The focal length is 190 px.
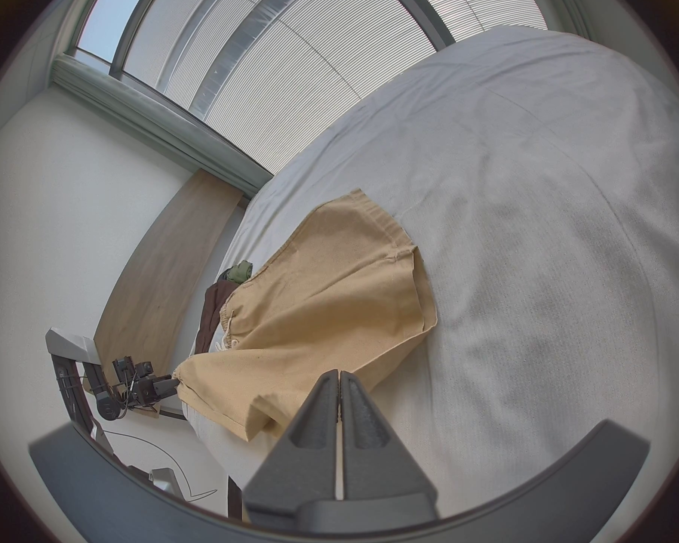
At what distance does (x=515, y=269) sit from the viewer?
0.130 metres

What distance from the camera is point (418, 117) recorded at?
13.67 inches

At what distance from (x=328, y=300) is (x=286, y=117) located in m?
1.313

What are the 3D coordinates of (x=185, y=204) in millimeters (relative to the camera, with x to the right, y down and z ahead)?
(-976, -422, 985)

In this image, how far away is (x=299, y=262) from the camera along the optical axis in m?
0.390

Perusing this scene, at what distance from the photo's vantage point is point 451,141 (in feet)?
0.810

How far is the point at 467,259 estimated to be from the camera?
168 mm

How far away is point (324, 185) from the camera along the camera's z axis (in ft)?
1.621

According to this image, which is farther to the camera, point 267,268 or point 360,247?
point 267,268

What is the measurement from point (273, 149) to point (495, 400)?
5.035ft

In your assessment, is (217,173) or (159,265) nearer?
(159,265)

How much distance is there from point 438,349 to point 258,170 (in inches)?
58.02

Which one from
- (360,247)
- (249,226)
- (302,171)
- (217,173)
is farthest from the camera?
(217,173)

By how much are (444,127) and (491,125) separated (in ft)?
0.300

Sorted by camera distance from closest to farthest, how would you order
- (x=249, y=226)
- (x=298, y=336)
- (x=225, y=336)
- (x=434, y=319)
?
(x=434, y=319), (x=298, y=336), (x=225, y=336), (x=249, y=226)

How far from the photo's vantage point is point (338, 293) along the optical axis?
203mm

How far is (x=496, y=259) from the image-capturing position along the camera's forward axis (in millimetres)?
146

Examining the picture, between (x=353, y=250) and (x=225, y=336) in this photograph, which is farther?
(x=225, y=336)

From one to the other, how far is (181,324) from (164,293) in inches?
7.27

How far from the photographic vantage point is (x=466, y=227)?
0.179m

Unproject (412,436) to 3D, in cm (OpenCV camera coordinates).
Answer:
(6.4, 14.2, 12.9)

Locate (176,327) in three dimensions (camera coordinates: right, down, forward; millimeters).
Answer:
(-808, 278, 759)

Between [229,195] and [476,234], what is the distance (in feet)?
4.954
